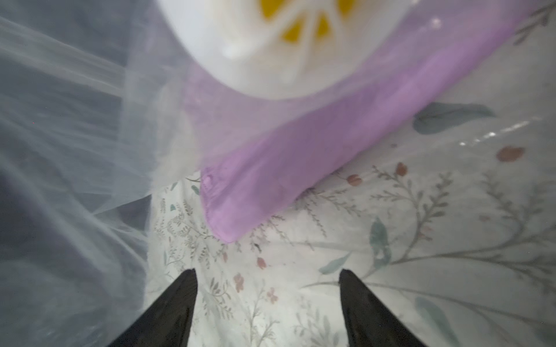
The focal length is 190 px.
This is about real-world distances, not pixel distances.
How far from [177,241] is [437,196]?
1.021 feet

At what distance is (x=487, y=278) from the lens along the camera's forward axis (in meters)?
0.090

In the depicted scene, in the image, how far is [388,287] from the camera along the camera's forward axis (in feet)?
0.373

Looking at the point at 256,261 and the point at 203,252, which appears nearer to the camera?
the point at 256,261

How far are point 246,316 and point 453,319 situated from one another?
0.510ft

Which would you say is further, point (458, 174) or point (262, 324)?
point (262, 324)

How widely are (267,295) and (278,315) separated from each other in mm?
17

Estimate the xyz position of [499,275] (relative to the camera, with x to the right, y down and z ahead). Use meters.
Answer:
(0.103, 0.044, 0.087)

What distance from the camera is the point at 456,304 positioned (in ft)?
0.312

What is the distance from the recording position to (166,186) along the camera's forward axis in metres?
0.342

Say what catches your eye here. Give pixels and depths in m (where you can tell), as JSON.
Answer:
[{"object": "lilac trousers", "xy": [255, 186], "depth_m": 0.155}, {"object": "valve cap", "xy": [255, 44]}]

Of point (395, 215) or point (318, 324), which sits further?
point (318, 324)

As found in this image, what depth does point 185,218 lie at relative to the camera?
0.945 ft

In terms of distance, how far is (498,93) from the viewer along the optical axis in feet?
0.307

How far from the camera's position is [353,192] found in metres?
0.133

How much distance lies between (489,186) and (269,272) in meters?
0.154

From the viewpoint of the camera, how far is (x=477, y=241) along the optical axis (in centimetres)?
9.3

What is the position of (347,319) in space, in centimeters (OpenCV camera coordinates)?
(3.3, 6.0, 8.4)
